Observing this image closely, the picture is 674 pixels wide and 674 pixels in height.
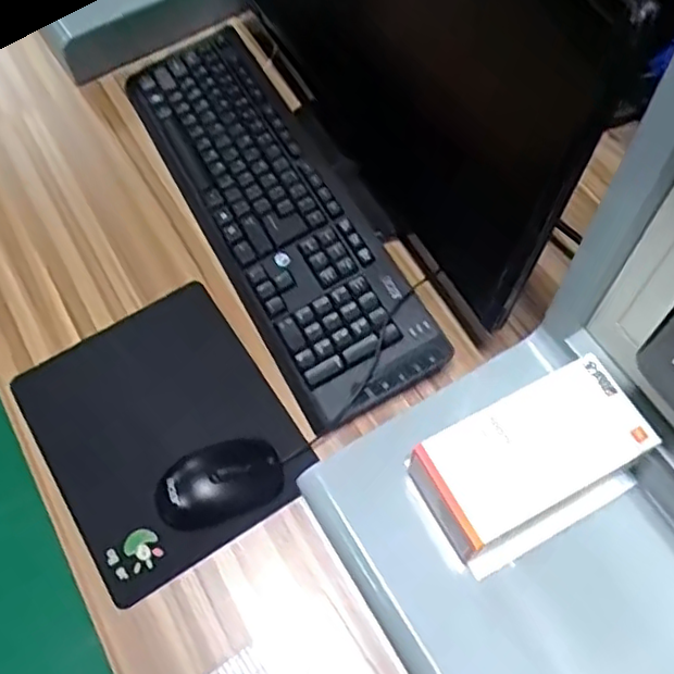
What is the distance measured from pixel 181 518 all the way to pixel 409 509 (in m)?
0.192

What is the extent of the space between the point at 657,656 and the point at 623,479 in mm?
143

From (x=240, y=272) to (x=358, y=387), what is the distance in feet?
0.551

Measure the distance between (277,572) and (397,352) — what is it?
21.8 cm

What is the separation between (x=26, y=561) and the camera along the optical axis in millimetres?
1328

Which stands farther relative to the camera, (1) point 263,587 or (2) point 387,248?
(2) point 387,248

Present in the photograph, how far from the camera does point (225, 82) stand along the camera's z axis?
2.657 ft

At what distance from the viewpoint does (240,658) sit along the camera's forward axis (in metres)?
0.505

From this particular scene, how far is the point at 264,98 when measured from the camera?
791 mm

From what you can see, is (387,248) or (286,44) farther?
(286,44)

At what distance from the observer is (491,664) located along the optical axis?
0.607 meters

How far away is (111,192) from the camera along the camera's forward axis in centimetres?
77.2

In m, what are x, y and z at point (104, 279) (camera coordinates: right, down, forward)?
(-0.260, -0.064, 0.807)

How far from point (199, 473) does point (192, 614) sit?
118 mm

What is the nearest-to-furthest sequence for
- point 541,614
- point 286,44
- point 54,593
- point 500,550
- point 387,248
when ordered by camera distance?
point 500,550, point 541,614, point 387,248, point 286,44, point 54,593

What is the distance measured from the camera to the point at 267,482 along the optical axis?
0.612m

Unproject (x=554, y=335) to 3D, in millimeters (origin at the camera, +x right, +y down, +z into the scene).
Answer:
(179, -1, 591)

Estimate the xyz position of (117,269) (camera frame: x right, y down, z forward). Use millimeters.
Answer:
(-248, -77, 816)

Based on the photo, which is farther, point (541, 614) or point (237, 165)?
point (237, 165)

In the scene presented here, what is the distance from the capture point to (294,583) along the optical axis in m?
0.624

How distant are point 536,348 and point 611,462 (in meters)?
0.131

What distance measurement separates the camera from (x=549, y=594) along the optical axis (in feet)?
1.943

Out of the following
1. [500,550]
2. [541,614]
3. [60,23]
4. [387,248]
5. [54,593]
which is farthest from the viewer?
[54,593]
